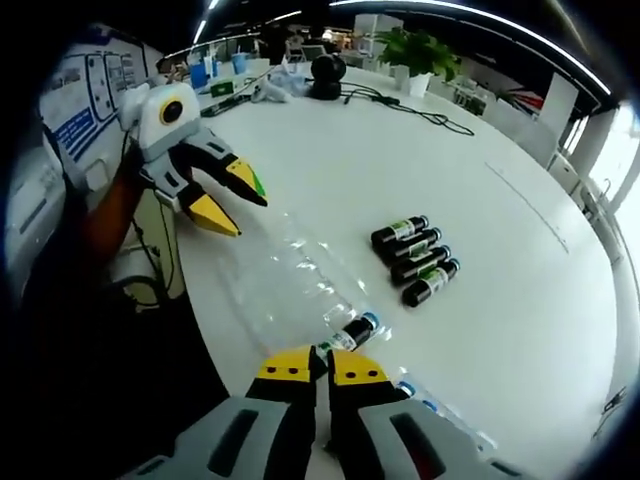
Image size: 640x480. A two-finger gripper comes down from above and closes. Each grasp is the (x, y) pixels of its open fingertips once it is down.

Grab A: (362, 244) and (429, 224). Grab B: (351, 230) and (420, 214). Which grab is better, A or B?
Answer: A

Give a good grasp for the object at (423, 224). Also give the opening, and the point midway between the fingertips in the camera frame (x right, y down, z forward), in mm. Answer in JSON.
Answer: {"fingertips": [[363, 238], [442, 242]], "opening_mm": 90, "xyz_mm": [77, -5, 204]}

